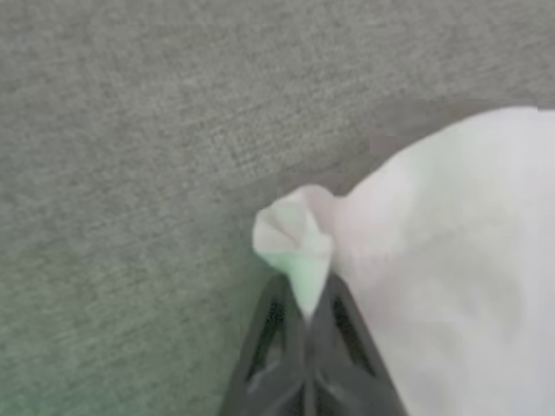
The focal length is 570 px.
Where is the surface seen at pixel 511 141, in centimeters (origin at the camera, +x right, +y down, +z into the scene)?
(4.8, -1.4, 11.7)

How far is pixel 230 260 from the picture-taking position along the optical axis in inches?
4.59

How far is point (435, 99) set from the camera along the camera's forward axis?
0.136m

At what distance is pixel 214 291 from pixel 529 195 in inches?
2.64

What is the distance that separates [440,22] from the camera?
0.466 ft

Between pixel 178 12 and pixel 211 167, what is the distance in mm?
36

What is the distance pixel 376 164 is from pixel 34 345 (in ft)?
0.254

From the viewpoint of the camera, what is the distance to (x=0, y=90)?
0.114m

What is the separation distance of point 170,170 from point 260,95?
2.6 cm

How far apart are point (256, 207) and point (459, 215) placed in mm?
41

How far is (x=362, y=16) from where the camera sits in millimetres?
137

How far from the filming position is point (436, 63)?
139 millimetres

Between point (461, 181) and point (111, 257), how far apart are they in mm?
70

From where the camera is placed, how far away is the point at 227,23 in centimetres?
12.8

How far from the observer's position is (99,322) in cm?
10.9

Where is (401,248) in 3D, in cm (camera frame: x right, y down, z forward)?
(2.4, 0.7, 11.2)

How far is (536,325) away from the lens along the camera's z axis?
11.6 cm

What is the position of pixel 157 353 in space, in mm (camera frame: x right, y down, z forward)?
(-22, 27, 110)
